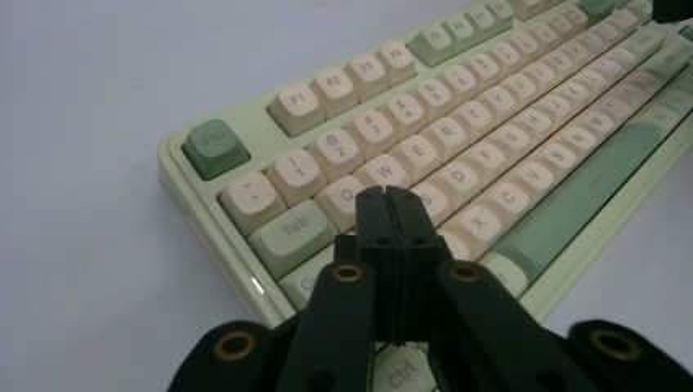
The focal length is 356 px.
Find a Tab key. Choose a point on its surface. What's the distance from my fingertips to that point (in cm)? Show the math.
Where the fingertips would meet: at (377, 219), depth ≈ 11.4 cm
Tab key: at (293, 229), depth ≈ 12.1 cm
Ahead = object depth - fingertip depth = 12.1 - 11.4 = 0.7 cm
Right of the fingertips ≈ -2.8 cm
Down from the fingertips ≈ 0.4 cm
Straight-line distance = √(ahead² + right² + down²) = √(0.7² + (-2.8)² + 0.4²) = 2.9 cm
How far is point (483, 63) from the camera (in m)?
0.18
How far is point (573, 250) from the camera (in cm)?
13.7
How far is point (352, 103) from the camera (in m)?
0.16
